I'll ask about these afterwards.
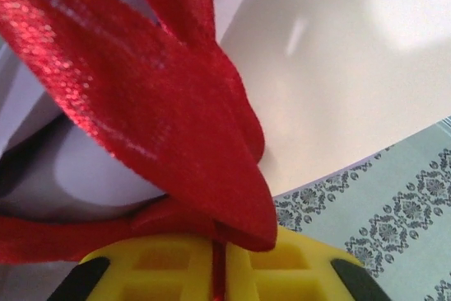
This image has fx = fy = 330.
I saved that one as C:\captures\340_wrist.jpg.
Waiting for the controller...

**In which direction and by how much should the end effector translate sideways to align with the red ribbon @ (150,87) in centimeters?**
Left: 1.1 centimeters

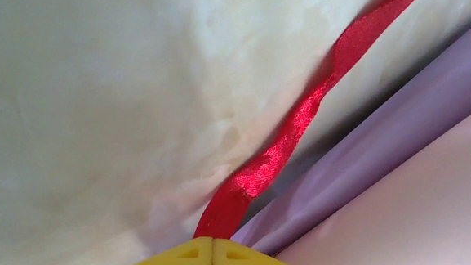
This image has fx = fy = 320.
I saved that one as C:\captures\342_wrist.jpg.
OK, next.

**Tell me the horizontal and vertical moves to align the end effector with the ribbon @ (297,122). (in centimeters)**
Right: 2.8 centimeters / up: 2.9 centimeters

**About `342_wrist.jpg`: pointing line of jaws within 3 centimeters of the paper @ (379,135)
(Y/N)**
N

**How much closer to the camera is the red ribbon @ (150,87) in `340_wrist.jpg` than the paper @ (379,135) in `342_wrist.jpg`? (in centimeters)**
7.1 centimeters

